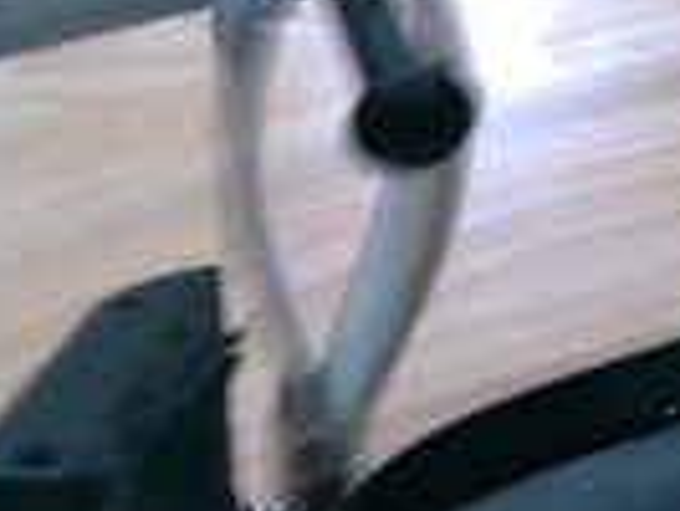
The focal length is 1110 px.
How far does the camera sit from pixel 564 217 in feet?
0.991

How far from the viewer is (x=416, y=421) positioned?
0.268m

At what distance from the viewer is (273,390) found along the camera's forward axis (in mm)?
279

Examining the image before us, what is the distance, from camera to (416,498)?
9.25 inches

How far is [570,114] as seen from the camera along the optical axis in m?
0.327

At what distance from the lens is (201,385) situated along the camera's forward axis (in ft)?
0.297

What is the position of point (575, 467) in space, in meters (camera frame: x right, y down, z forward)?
(0.054, 0.049, 0.249)

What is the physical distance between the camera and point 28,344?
0.979 ft

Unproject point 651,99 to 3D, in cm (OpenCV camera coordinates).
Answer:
(9.3, -4.6, 32.7)

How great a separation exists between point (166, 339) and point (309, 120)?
0.252 meters

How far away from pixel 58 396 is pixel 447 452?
0.158 metres

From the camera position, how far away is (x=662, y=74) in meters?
0.333

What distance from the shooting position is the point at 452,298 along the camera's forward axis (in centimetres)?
29.0

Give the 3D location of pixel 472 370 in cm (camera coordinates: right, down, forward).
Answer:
(3.4, 2.9, 27.5)

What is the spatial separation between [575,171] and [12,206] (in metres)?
0.162
